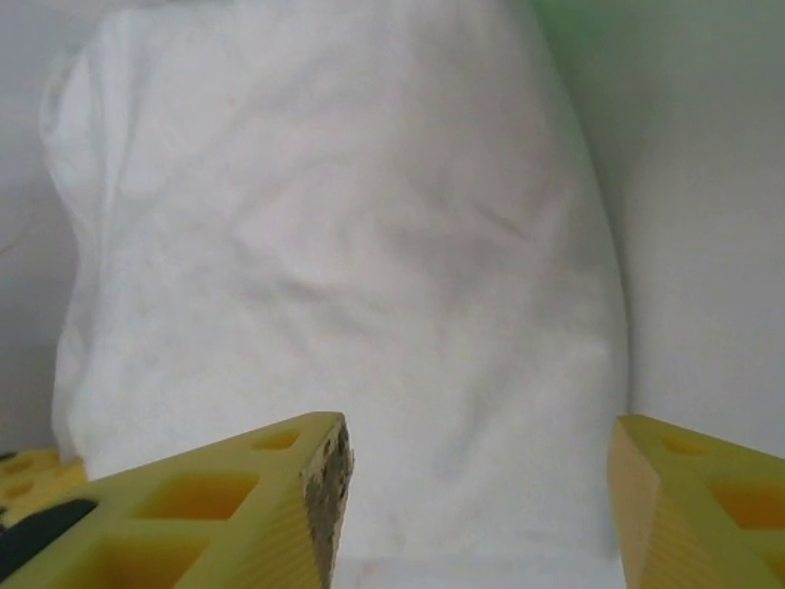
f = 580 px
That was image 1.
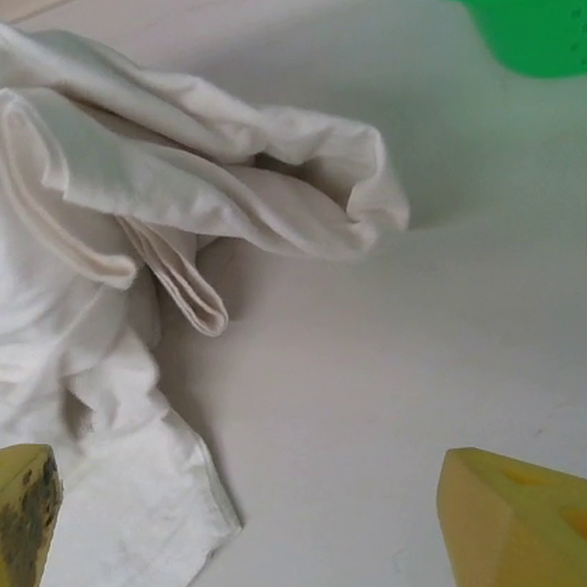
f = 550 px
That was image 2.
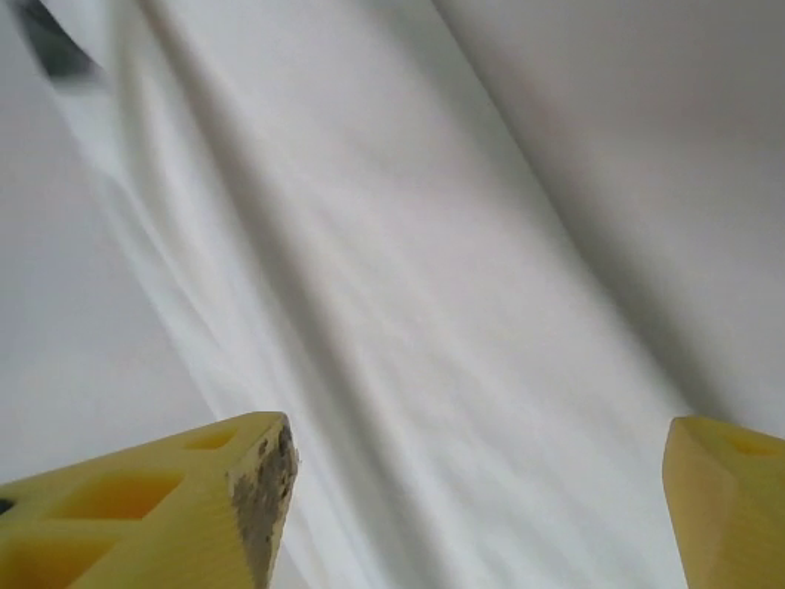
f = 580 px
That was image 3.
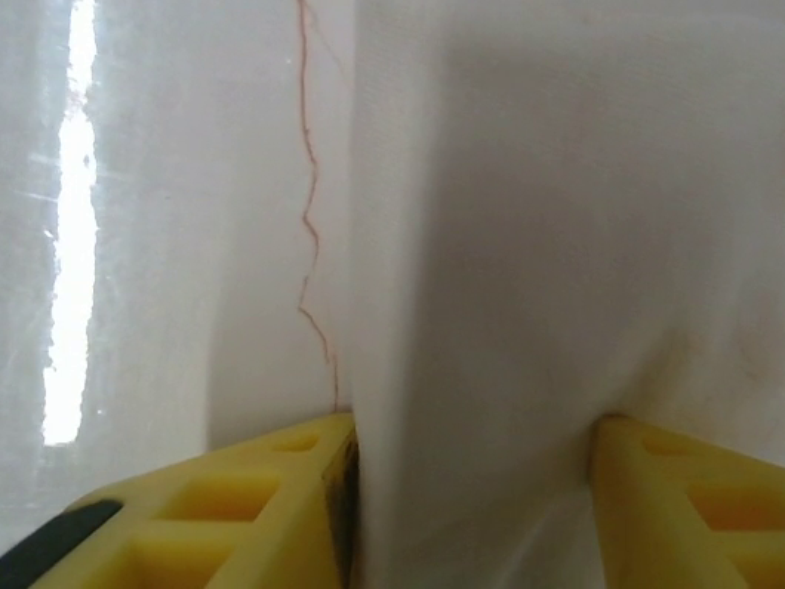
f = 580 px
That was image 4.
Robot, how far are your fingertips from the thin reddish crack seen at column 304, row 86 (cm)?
6.2
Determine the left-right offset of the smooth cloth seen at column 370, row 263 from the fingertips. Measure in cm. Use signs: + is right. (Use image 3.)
-3.5
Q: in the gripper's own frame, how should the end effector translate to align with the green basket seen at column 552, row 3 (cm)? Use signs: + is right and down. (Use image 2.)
(11.1, -7.2)
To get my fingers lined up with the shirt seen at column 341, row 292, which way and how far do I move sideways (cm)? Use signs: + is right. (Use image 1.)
-3.9
